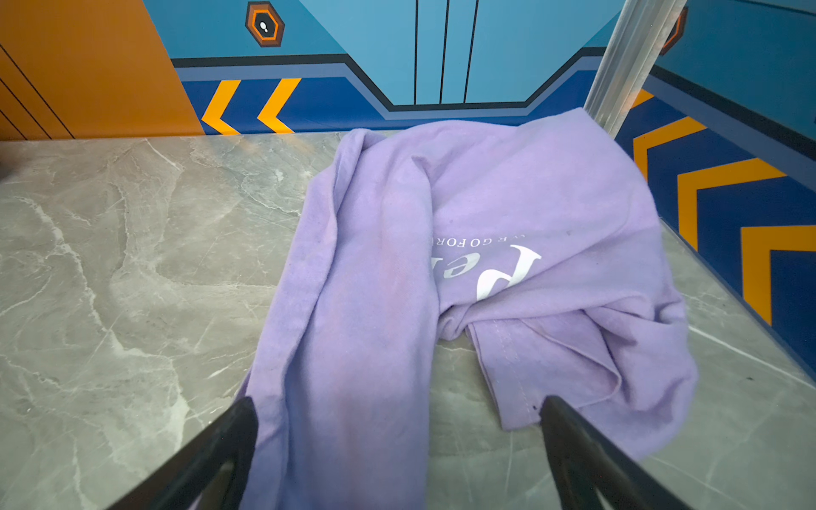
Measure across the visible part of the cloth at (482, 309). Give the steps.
Physical size: about 26.5 cm
Edge pixels: (262, 331), (678, 291)
Size in the image = sqrt((678 - 262)^2 + (331 - 291)^2) = 418 px
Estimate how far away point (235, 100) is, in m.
0.411
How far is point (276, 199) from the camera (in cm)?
29.9
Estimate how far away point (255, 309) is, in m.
0.211
